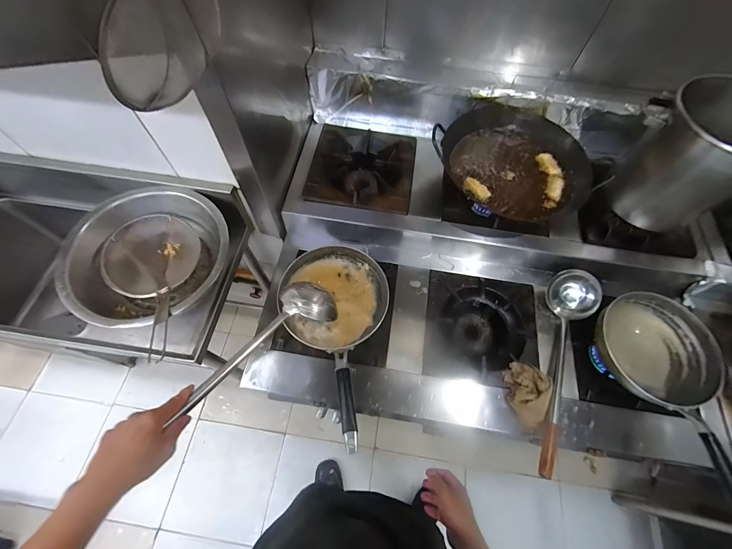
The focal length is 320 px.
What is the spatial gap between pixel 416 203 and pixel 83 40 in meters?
0.82

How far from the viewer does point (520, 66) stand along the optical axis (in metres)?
1.00

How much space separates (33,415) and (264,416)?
95.7 centimetres

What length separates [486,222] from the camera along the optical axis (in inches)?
35.01

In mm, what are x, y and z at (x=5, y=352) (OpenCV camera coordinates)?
(-1653, 357, 1451)

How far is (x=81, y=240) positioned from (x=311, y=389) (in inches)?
26.11

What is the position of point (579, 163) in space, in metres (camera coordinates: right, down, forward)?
(0.565, -0.292, 0.836)

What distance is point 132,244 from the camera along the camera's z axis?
79.0 cm

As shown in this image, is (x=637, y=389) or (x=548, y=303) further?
(x=548, y=303)

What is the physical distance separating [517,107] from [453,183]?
0.28m

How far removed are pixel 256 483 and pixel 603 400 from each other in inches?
48.84

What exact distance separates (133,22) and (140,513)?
155.4 cm

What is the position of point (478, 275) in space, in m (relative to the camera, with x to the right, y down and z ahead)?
(0.341, 0.004, 0.953)

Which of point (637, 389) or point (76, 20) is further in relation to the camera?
point (637, 389)

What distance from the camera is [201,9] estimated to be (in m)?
0.41

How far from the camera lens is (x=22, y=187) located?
90.5 cm

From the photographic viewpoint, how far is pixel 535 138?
0.92 m

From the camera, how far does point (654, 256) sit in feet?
2.82

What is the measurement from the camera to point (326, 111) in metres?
1.01

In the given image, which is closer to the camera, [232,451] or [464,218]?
[464,218]

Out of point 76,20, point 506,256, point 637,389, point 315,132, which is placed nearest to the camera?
point 76,20

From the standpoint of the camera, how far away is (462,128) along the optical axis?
2.824 ft

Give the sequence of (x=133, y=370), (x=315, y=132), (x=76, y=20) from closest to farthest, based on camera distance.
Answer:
(x=76, y=20) < (x=315, y=132) < (x=133, y=370)
